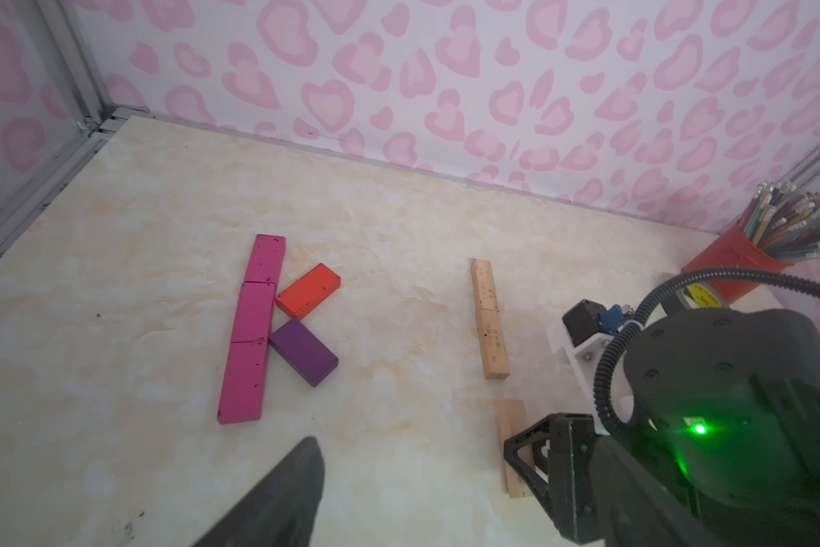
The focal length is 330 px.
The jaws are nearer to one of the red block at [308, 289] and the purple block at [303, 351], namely the purple block.
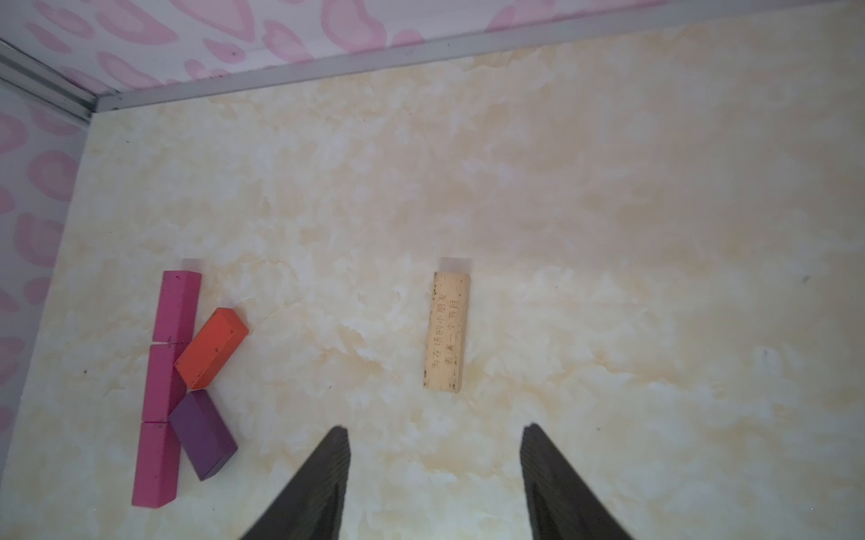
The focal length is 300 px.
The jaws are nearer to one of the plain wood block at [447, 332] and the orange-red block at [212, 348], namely the plain wood block.
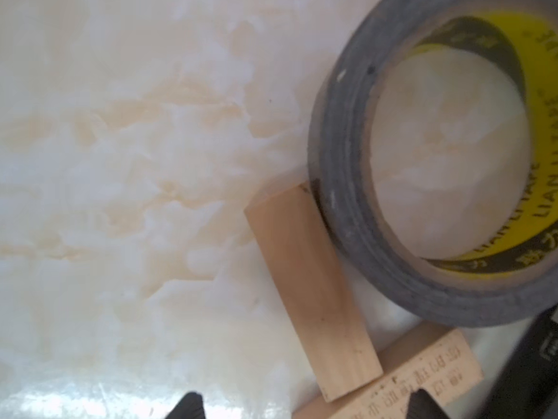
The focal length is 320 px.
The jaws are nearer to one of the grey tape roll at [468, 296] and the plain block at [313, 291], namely the plain block.
